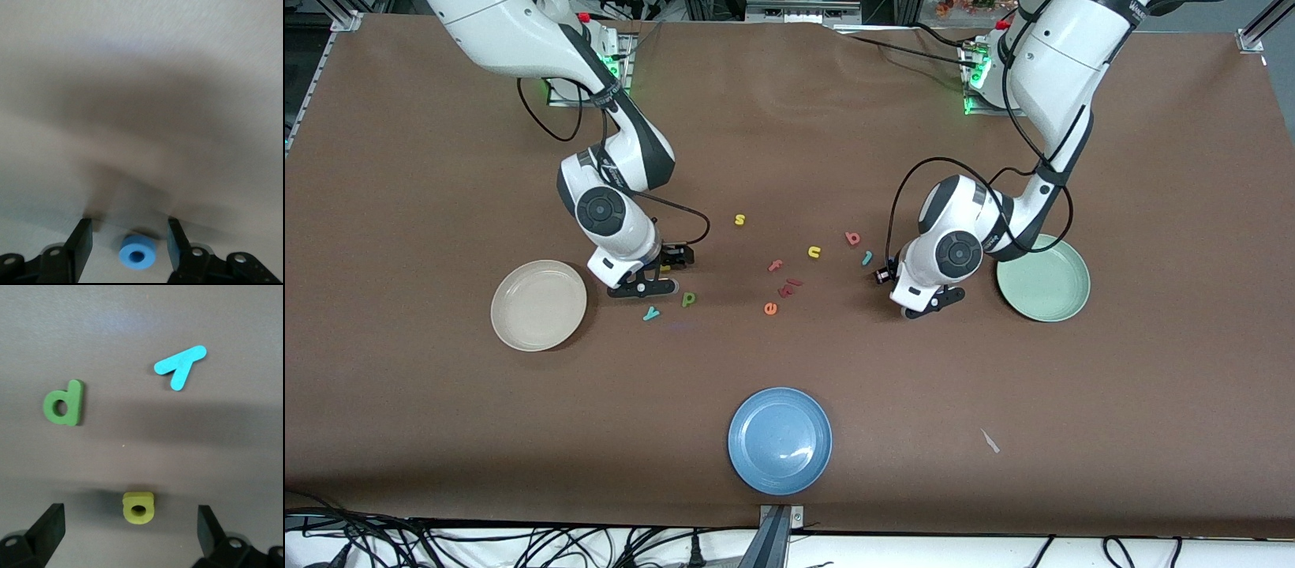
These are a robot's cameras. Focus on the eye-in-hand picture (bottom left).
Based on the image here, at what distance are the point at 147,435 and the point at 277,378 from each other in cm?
10.0

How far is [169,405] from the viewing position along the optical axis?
16.3 centimetres

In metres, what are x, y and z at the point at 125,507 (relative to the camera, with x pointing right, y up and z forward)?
(-0.012, -0.063, 0.176)

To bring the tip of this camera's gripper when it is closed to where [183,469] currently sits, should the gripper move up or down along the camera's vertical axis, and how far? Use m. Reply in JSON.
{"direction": "up", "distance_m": 0.027}

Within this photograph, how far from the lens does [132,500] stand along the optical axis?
6.86 inches

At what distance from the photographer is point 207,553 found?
122mm

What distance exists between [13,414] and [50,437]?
0.031m

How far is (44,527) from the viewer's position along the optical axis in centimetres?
12.3

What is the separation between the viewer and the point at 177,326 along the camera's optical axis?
5.90 inches

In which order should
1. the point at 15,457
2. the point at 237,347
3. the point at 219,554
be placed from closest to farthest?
the point at 219,554 < the point at 237,347 < the point at 15,457

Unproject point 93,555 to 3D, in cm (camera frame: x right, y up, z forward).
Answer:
(-4.1, -11.2, 19.6)

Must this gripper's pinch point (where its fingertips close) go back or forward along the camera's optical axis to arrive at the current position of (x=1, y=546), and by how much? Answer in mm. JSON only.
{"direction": "back", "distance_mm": 60}

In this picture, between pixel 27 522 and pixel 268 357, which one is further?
pixel 27 522

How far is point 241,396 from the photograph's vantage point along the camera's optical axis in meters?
0.160

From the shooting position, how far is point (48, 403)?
0.158 meters

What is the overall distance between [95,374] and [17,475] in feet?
0.330

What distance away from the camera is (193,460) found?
172 mm

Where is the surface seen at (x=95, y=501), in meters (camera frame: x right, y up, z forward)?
(-0.037, -0.060, 0.183)

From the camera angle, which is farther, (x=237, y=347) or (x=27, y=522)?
(x=27, y=522)

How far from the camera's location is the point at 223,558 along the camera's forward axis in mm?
94

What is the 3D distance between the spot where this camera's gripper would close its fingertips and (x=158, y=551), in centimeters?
5.9

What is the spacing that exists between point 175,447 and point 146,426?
27 millimetres

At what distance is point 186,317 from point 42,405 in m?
0.116

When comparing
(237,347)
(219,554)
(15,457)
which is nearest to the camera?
(219,554)

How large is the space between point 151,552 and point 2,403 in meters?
0.168

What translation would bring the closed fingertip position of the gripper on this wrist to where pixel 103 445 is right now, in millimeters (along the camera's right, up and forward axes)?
(-22, 47, 8)

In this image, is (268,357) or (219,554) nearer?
(219,554)
